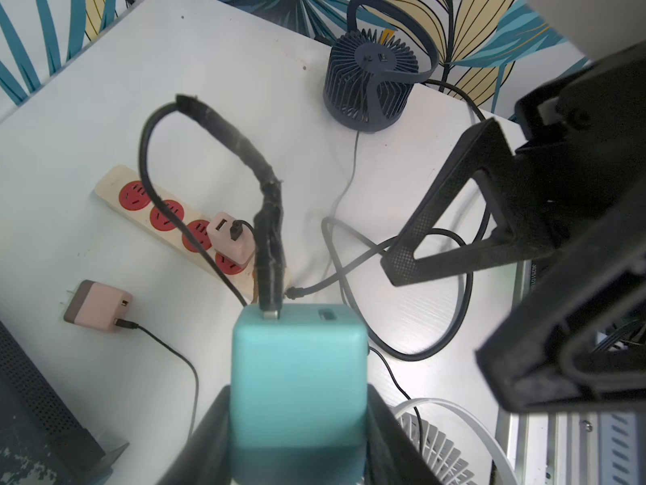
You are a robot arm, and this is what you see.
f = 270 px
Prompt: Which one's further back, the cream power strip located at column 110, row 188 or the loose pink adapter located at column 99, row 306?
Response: The cream power strip.

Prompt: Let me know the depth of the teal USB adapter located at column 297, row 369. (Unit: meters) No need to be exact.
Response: 0.08 m.

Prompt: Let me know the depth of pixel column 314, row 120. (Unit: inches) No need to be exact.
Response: 16 in.

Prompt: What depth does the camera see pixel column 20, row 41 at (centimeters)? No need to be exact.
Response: 34 cm.

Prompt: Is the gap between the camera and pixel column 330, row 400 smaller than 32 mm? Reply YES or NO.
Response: NO.

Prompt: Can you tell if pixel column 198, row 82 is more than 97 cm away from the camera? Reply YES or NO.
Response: NO.

